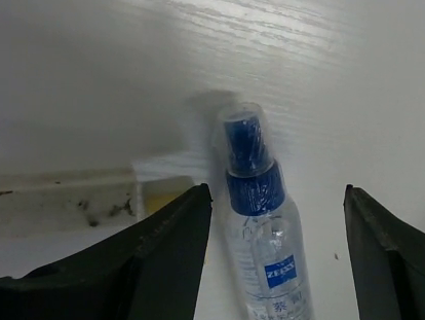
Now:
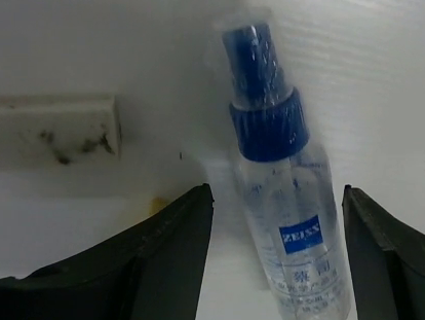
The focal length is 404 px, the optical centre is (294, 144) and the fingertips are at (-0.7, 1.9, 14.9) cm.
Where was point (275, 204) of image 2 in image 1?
[259, 248]
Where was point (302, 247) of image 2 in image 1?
[281, 281]
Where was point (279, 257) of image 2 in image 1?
[262, 291]
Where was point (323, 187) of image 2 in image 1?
[296, 233]
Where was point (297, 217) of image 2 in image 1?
[275, 258]
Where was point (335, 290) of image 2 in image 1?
[305, 317]
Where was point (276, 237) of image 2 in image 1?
[261, 274]
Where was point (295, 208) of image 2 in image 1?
[274, 250]
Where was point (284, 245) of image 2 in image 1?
[268, 280]
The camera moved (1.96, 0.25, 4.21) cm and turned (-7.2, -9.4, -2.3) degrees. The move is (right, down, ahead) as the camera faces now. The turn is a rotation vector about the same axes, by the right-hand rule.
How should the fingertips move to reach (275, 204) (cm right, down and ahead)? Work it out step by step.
Same point in image 1: (259, 248)
Lens distortion: small
Corrected for the turn = (259, 248) rotated by (7.2, 9.4, 2.3) degrees = (323, 195)
Shift in x = 323 - 275 = 48 px
Pixels from centre = 323 - 294 = 29 px
Depth = (focal length * move right - pixels from centre * move ahead) / shift = (404 * 1.96 - 29 * 4.21) / 48 = (791.84 - 122.09) / 48 = 669.75 / 48 = 14.0 cm
Right of the camera = (x - centre x) * depth / focal length = (275 - 294) * 14.0 / 404 = -0.7 cm
Down from the camera = (y - centre y) * depth / focal length = (204 - 144) * 14.0 / 404 = 2.1 cm
From the fingertips = (right, down, depth) - fingertips = (-0.7, 2.1, 14.0) - (-0.7, 1.9, 14.9) = (0.0, 0.2, -0.9) cm
Would the fingertips close on that exact spot? yes
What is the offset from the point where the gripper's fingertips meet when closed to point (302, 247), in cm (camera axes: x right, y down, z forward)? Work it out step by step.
Same point in image 1: (281, 281)
Lens distortion: small
Corrected for the turn = (281, 281) rotated by (7.2, 9.4, 2.3) degrees = (343, 228)
Shift in x = 343 - 302 = 41 px
Pixels from centre = 343 - 294 = 49 px
Depth = (focal length * move right - pixels from centre * move ahead) / shift = (404 * 1.96 - 49 * 4.21) / 41 = (791.84 - 206.29) / 41 = 585.55 / 41 = 14.3 cm
Right of the camera = (x - centre x) * depth / focal length = (302 - 294) * 14.3 / 404 = 0.3 cm
Down from the camera = (y - centre y) * depth / focal length = (247 - 144) * 14.3 / 404 = 3.6 cm
From the fingertips = (right, down, depth) - fingertips = (0.3, 3.6, 14.3) - (-0.7, 1.9, 14.9) = (1.0, 1.7, -0.6) cm
Would the fingertips close on that exact spot? yes
